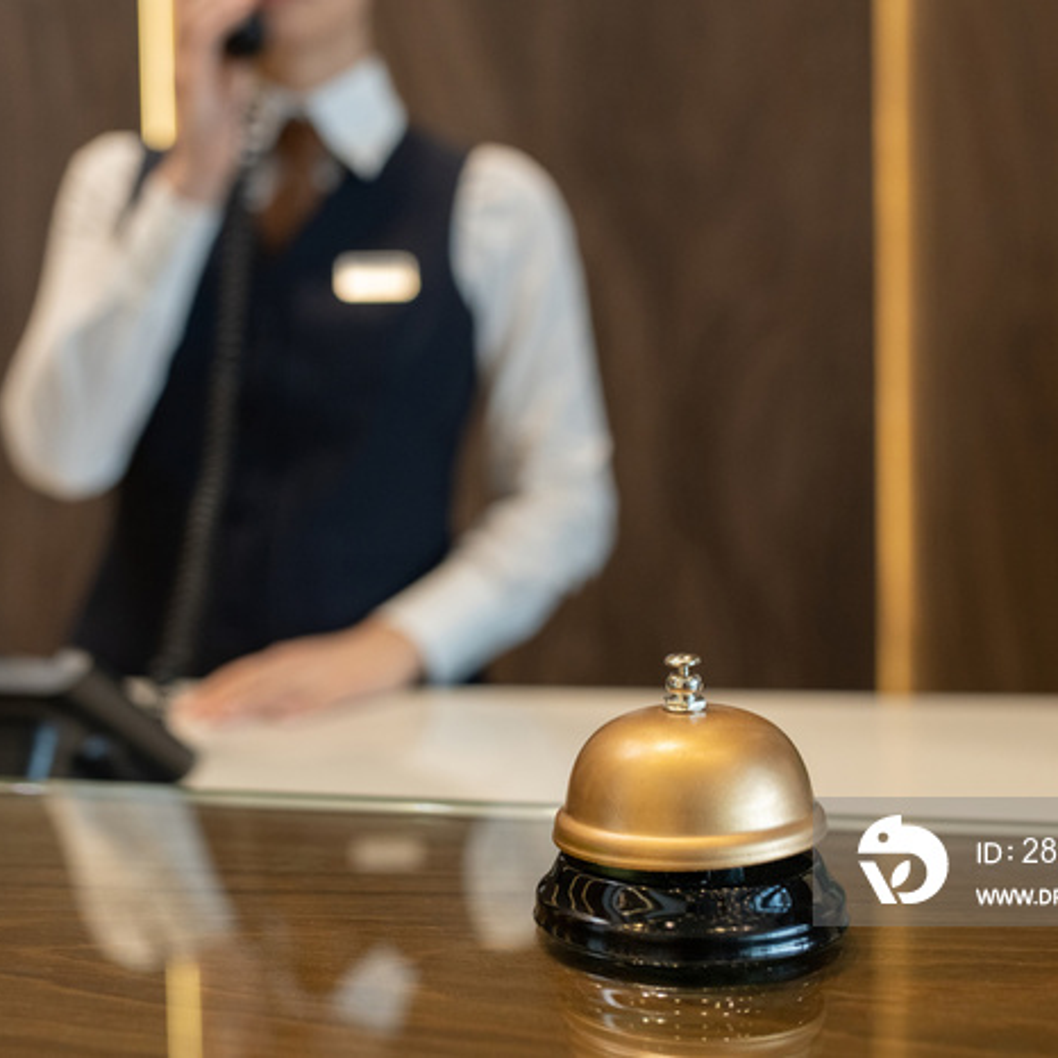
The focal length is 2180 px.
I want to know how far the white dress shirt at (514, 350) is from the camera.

about 155.1 centimeters

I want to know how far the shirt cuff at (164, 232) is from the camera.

about 148.0 centimeters

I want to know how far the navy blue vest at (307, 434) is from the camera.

about 152.2 centimeters

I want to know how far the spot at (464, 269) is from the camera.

about 156.0 centimeters

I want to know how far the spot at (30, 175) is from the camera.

about 163.7 centimeters

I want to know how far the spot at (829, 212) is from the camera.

about 142.9 centimeters

